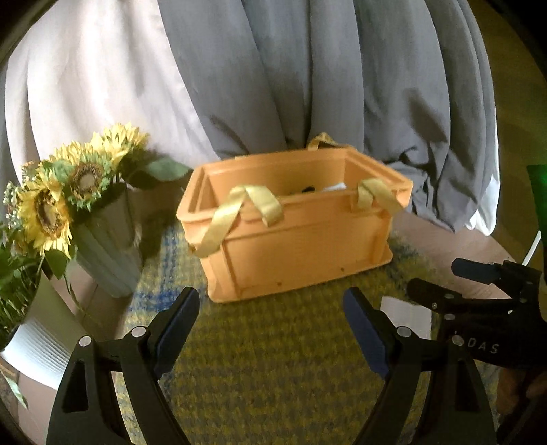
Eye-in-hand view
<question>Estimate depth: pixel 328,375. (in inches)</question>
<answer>Estimated at 7.2in.</answer>
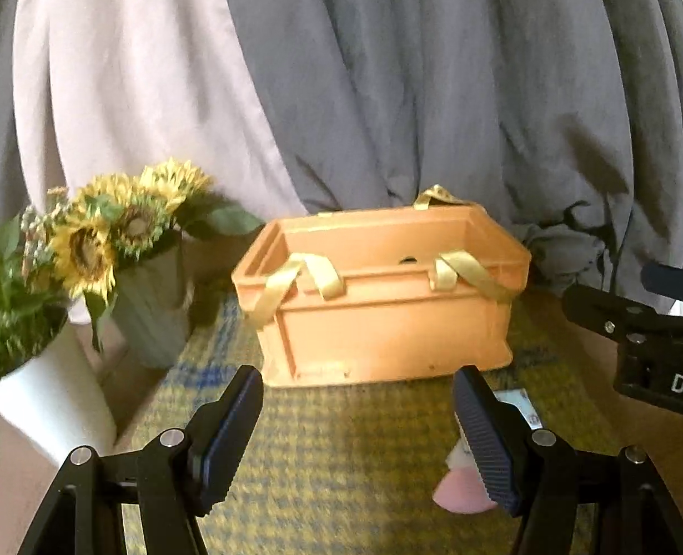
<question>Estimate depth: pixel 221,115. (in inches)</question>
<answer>Estimated at 17.4in.</answer>
